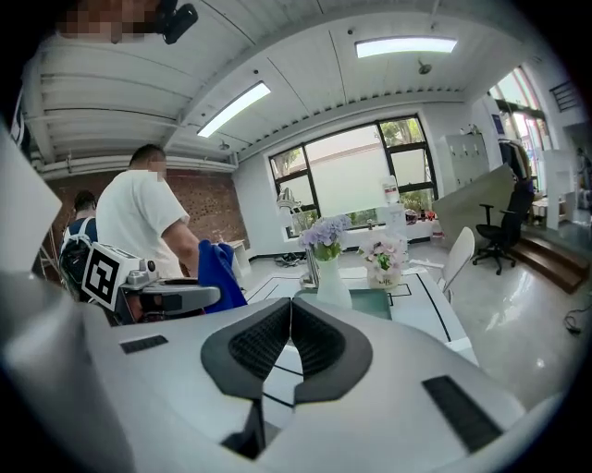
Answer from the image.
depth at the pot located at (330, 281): 14.1 in.
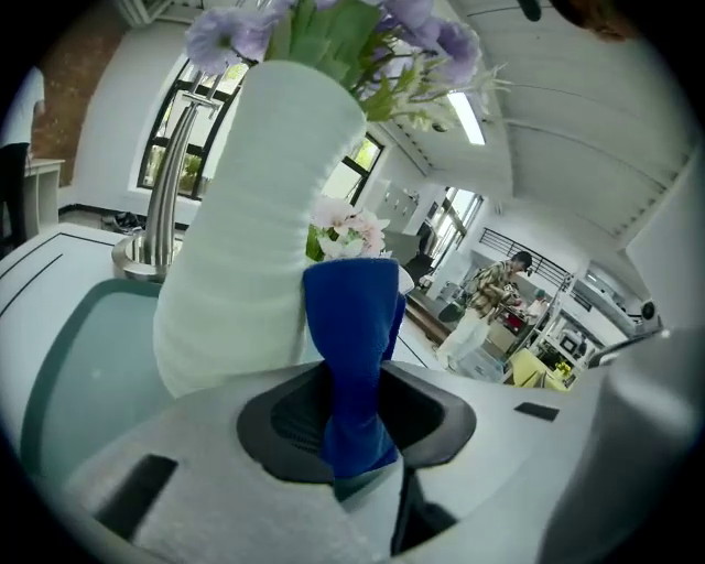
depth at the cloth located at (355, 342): 3.4 in.
